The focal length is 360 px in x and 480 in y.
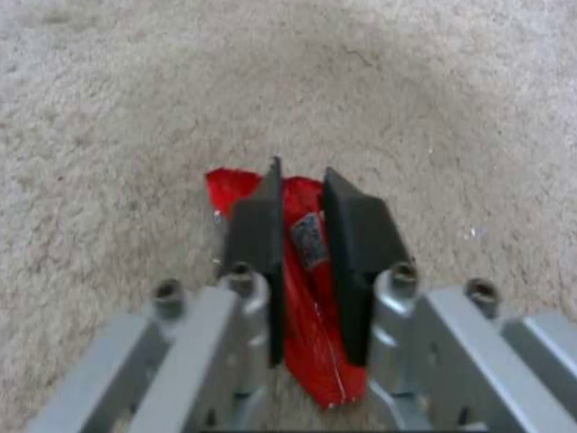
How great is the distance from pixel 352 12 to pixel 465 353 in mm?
215

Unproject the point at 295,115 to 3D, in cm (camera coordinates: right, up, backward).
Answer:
(0.3, 3.8, -18.0)

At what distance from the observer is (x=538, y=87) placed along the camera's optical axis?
225 millimetres

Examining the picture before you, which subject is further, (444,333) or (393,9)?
(393,9)

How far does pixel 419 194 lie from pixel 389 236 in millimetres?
75

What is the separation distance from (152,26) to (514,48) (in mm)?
238

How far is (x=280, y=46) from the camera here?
0.688ft

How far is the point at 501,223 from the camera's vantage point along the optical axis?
0.16 metres

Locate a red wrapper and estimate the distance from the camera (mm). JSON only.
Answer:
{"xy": [313, 321], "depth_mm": 112}

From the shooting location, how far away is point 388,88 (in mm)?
203

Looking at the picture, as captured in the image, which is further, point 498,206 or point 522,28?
point 522,28

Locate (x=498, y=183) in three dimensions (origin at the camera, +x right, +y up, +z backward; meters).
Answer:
(0.102, 0.012, -0.176)

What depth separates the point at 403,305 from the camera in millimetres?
82

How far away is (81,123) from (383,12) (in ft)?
0.65

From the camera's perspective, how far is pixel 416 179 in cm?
17.0

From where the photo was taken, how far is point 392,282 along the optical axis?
0.281ft

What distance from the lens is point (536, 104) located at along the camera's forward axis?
214 millimetres

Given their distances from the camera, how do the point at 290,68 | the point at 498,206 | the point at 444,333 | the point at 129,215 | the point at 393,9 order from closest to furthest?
the point at 444,333 → the point at 129,215 → the point at 498,206 → the point at 290,68 → the point at 393,9
